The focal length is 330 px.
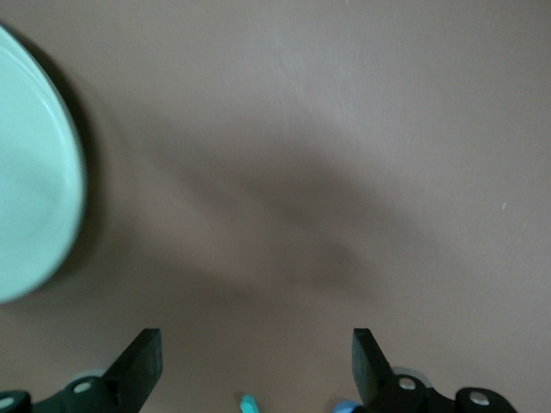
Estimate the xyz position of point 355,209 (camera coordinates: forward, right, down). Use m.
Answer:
(0.220, 0.051, 0.000)

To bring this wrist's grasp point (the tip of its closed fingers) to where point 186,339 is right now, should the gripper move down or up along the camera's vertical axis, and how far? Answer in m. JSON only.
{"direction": "down", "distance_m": 0.037}

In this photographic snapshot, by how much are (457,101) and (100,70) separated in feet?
0.729

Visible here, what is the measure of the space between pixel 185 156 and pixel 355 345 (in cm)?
15.4

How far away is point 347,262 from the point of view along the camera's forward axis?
22.9 centimetres

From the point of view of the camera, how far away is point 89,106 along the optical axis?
0.710ft

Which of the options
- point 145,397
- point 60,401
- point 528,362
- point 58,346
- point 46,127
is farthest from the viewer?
point 58,346

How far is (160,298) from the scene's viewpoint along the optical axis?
9.76 inches

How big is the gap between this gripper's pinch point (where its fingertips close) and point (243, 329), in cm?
9.0

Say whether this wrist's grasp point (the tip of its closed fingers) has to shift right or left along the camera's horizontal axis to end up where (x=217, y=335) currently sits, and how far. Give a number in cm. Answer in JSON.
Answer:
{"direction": "left", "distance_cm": 3.6}

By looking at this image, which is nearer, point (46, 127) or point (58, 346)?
point (46, 127)

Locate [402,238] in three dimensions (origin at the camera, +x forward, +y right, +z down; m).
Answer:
(0.222, 0.083, 0.019)

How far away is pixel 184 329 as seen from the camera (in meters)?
0.253

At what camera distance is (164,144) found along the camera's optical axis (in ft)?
0.718

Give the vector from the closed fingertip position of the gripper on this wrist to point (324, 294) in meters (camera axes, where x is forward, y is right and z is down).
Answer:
(0.072, 0.043, -0.002)

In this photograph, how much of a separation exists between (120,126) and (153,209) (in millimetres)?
58

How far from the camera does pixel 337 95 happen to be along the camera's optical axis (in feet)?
0.667

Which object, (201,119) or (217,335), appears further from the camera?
(217,335)

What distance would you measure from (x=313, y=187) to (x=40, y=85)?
7.18 inches

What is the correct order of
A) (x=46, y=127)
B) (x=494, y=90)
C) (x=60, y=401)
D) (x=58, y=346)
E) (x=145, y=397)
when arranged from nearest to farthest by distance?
(x=60, y=401) < (x=145, y=397) < (x=494, y=90) < (x=46, y=127) < (x=58, y=346)

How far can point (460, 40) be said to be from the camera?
0.624ft

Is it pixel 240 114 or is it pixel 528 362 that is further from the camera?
pixel 528 362

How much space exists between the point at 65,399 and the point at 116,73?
0.186 m

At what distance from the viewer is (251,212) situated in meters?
0.226

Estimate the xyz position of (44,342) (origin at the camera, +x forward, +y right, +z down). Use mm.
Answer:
(266, -188, 107)

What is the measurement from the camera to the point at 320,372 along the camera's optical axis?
253 millimetres

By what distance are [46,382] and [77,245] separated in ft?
0.430
